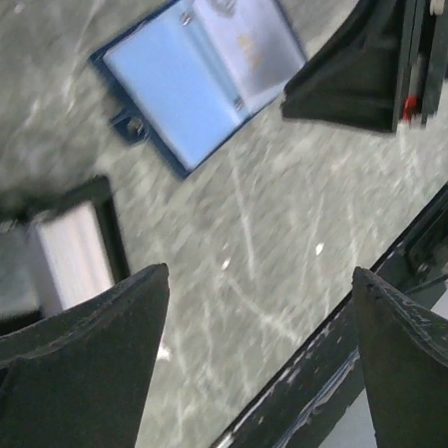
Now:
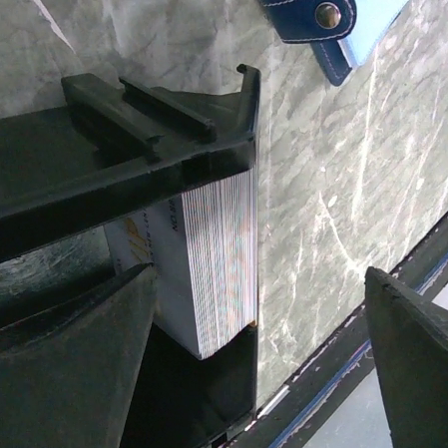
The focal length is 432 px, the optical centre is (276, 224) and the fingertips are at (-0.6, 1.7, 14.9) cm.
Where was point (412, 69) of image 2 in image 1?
[272, 164]
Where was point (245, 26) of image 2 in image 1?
[117, 152]
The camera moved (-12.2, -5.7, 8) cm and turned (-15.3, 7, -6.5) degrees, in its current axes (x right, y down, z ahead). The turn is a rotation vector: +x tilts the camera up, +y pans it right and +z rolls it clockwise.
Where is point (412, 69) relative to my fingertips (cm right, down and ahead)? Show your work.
Match in image 1: (272, 164)
Lens distortion: small
Corrected for the turn = (272, 164) rotated by (15.3, -7, 6.5) degrees = (231, 35)
Parallax in x = 231 − 412 = -181 px
Pixels from centre = 231 − 276 = -45 px
Depth = (focal length × move right − pixels from centre × move ahead) ÷ parallax = (432 × (-12.2) − (-45) × 8) ÷ (-181) = (-5270.4 − (-360)) ÷ (-181) = -4910.4 ÷ (-181) = 27.1 cm
Right of the camera = (x − centre x) × depth ÷ focal length = (412 − 276) × 27.1 ÷ 432 = 8.5 cm
Down from the camera = (y − centre y) × depth ÷ focal length = (69 − 224) × 27.1 ÷ 432 = -9.7 cm
Offset = (right, down, depth) − fingertips = (8.5, -9.7, 27.1) − (-0.6, 1.7, 14.9) = (9.1, -11.4, 12.2) cm
Would closing now pinch that exact spot? no
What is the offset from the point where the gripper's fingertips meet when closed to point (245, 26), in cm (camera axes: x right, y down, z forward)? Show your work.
Match in image 1: (117, 152)
Lens distortion: small
Corrected for the turn = (117, 152) rotated by (15.3, -7, 6.5) degrees = (53, -8)
Parallax in x = 53 − 245 = -192 px
Pixels from centre = 53 − 276 = -223 px
Depth = (focal length × move right − pixels from centre × move ahead) ÷ parallax = (432 × (-12.2) − (-223) × 8) ÷ (-192) = (-5270.4 − (-1784)) ÷ (-192) = -3486.4 ÷ (-192) = 18.2 cm
Right of the camera = (x − centre x) × depth ÷ focal length = (245 − 276) × 18.2 ÷ 432 = -1.3 cm
Down from the camera = (y − centre y) × depth ÷ focal length = (26 − 224) × 18.2 ÷ 432 = -8.3 cm
Offset = (right, down, depth) − fingertips = (-1.3, -8.3, 18.2) − (-0.6, 1.7, 14.9) = (-0.7, -10.0, 3.3) cm
Would closing now pinch that exact spot? no
